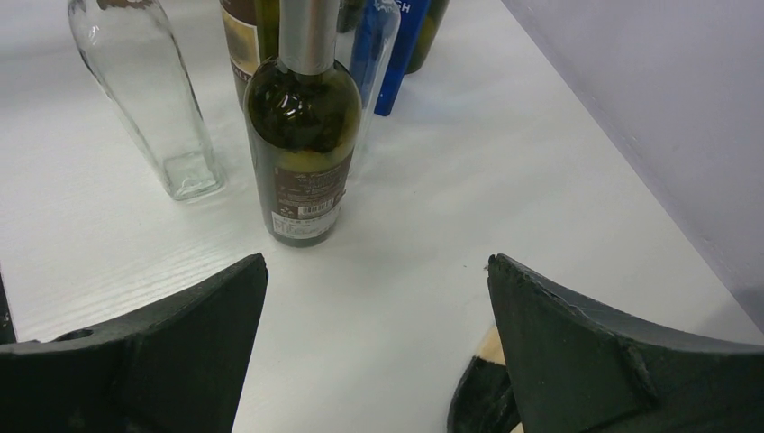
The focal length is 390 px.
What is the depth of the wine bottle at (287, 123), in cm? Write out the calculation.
Real size ≈ 6.8 cm
Edge pixels: (247, 123), (359, 123)
Size in pixels = 359 - 247 = 112 px
Depth = focal length * real size / size in pixels = 390 * 6.8 / 112 = 23.7 cm
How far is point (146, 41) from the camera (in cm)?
23.2
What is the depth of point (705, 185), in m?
0.484
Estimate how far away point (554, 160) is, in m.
0.515
